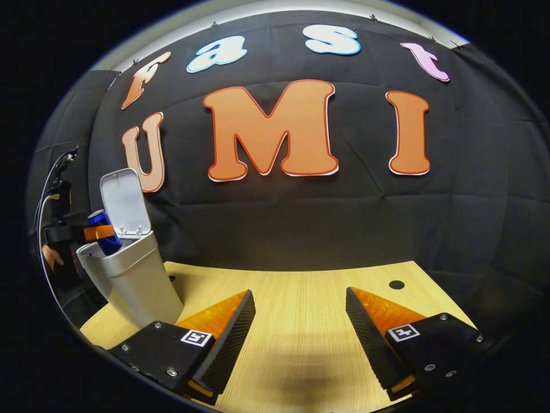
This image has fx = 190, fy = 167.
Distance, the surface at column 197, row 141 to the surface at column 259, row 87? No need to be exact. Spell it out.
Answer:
ten inches
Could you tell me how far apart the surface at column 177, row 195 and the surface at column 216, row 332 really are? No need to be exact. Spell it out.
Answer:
twenty-three inches
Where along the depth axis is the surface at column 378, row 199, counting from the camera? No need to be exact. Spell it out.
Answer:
nineteen inches
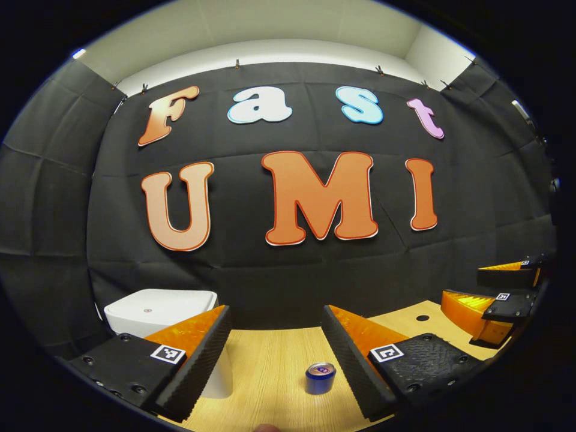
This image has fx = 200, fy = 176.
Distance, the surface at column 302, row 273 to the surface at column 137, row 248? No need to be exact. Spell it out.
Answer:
twenty-five inches
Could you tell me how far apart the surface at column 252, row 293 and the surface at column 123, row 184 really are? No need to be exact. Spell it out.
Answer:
twenty-nine inches
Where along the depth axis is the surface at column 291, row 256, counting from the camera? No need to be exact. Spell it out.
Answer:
twenty-four inches
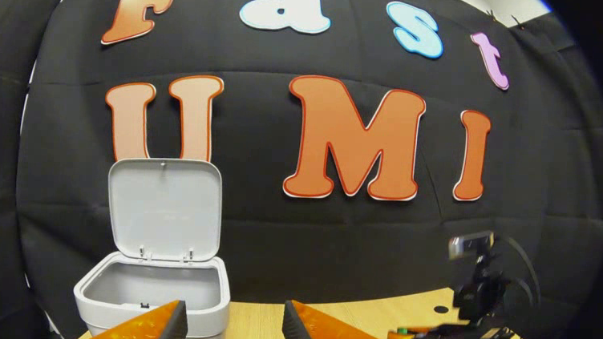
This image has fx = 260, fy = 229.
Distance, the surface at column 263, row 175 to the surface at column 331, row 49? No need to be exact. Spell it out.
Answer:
sixteen inches
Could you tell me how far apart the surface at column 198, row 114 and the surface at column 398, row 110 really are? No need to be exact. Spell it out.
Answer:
twenty inches
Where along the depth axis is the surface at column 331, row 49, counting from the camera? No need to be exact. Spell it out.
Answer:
twenty-four inches
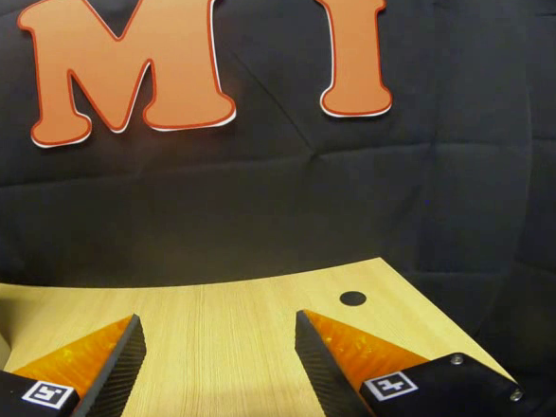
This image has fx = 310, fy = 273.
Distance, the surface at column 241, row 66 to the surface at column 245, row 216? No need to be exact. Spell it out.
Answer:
twelve inches
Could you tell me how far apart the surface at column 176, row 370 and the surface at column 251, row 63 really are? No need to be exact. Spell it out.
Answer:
twenty-three inches
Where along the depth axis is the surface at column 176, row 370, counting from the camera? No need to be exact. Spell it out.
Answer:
sixteen inches
